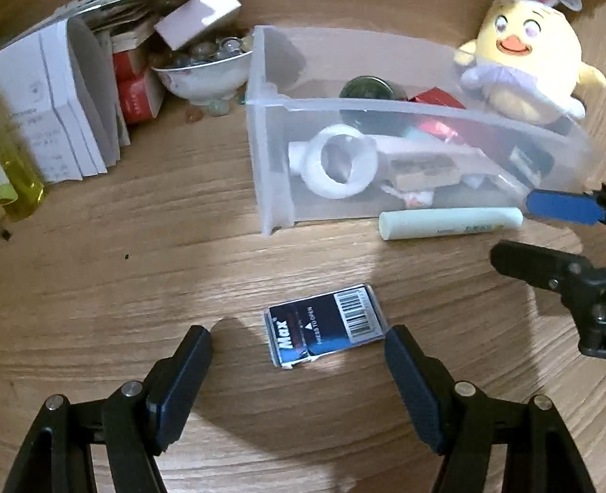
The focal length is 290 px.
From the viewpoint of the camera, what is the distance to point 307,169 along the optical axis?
0.13 meters

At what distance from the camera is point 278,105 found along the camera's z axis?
97mm

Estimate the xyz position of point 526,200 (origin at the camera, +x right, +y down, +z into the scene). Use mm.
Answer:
(161, -35, 164)

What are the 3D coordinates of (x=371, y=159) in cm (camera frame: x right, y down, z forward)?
(3.1, -4.0, 12.8)

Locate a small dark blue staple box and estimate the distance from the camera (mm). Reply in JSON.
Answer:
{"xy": [326, 325], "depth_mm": 120}

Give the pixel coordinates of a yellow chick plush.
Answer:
[533,65]

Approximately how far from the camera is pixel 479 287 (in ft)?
0.46

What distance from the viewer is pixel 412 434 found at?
0.10 metres

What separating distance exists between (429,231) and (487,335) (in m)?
0.07

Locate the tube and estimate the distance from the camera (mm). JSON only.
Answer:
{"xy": [449, 222], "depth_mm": 152}

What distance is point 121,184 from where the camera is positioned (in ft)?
0.60

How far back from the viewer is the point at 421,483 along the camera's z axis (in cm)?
8.3

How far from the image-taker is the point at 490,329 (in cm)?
12.5

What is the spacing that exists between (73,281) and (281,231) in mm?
131

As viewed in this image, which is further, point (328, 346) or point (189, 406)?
point (328, 346)

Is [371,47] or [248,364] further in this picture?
[371,47]

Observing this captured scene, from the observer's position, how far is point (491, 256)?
5.03 inches

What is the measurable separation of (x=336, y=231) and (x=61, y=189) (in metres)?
0.23

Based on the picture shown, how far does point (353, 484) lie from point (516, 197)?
196mm

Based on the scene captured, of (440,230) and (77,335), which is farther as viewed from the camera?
(440,230)
